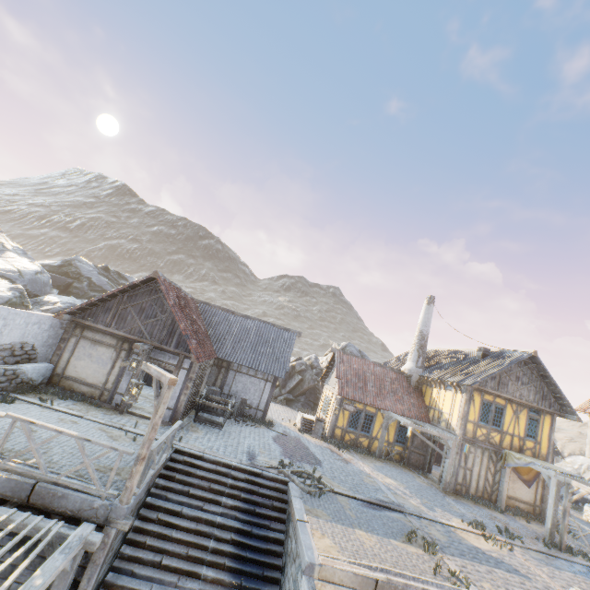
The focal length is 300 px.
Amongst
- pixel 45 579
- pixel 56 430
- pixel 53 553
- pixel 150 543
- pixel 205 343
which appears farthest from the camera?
pixel 205 343

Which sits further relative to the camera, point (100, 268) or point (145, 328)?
point (100, 268)

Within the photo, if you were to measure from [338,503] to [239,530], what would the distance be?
11.7 ft

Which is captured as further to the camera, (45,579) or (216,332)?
(216,332)

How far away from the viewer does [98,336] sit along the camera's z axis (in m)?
12.9

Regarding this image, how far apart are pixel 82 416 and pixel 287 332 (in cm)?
1240

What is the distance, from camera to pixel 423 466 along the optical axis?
18500 mm

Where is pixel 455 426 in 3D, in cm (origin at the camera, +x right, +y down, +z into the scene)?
(935, 763, 1714)

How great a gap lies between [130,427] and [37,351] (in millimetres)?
5117

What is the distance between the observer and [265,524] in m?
9.54

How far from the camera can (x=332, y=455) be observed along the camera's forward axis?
15969 mm

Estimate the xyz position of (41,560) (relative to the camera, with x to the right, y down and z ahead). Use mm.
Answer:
(-5502, 5742, 6391)

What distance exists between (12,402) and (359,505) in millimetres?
12694

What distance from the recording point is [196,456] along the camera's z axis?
1073 centimetres

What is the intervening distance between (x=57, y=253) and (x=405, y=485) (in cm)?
9757

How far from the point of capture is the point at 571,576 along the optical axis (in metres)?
10.7

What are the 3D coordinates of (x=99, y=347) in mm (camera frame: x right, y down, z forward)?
(-8508, 2262, 12812)

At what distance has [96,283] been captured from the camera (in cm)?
2836

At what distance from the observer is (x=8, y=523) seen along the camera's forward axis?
5805mm

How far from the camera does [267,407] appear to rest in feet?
60.2

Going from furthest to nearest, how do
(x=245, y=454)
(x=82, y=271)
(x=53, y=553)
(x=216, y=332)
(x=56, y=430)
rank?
(x=82, y=271), (x=216, y=332), (x=245, y=454), (x=56, y=430), (x=53, y=553)

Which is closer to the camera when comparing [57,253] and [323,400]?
[323,400]

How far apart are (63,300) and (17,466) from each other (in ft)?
63.7
